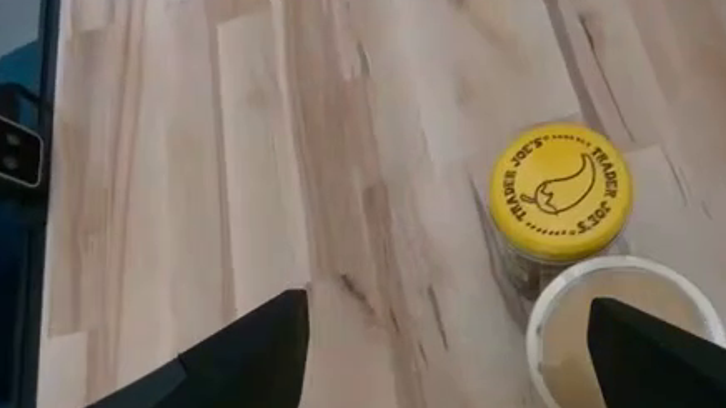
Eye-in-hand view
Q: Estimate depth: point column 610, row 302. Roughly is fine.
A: 10 centimeters.
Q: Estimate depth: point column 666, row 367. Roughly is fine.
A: 8 centimeters.
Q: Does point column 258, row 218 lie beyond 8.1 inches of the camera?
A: Yes.
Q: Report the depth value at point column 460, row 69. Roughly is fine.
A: 33 centimeters.
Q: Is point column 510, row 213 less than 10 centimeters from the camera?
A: No.
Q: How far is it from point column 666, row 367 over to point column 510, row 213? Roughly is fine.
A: 11 centimeters.
